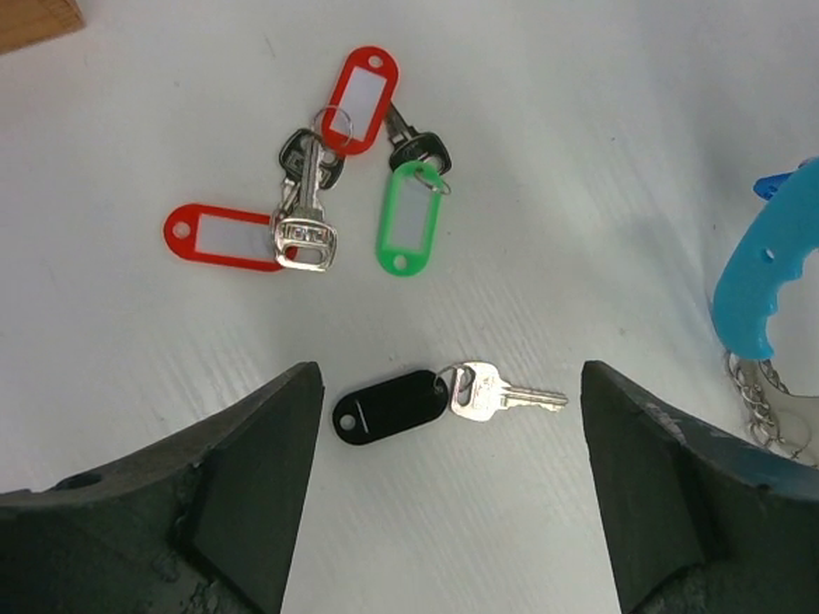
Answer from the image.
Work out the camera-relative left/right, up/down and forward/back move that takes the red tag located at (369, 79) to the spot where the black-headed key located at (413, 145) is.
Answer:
1.8 cm right, 2.6 cm down, 0.5 cm forward
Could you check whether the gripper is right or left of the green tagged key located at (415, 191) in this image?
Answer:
right
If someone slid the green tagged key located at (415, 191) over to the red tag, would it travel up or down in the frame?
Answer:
up
